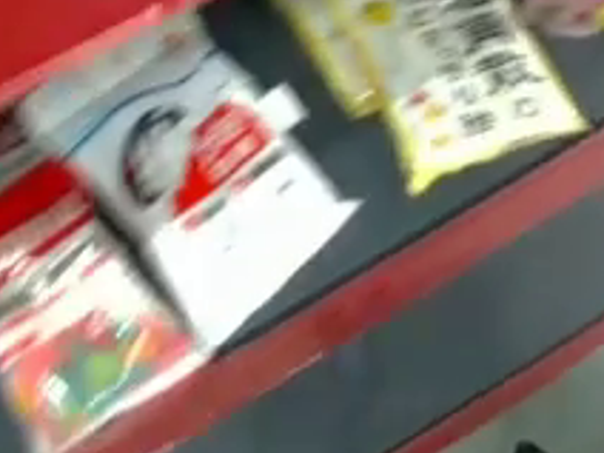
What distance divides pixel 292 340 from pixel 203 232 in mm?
95

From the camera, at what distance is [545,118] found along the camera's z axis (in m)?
0.671

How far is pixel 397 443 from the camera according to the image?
1.012 m

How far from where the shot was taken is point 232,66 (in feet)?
2.314

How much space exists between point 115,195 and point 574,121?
0.325m

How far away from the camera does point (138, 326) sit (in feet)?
2.011

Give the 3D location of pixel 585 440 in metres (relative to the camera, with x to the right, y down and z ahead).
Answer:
(0.313, 0.238, 1.109)

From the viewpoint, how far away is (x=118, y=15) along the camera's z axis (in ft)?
0.858

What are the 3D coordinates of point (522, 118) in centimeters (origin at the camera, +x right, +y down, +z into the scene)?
(15.2, -7.6, 66.8)

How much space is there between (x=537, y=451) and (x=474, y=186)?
1.732ft

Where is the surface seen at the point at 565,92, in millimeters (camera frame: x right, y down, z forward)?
(189, -98, 697)

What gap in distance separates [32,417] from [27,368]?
3.0 centimetres

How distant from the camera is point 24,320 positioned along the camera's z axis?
60.4 centimetres

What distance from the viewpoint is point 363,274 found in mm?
644

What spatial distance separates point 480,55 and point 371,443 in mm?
481

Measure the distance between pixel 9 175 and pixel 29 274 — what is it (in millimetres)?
81

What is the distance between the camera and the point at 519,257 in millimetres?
1078

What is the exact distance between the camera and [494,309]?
1059mm
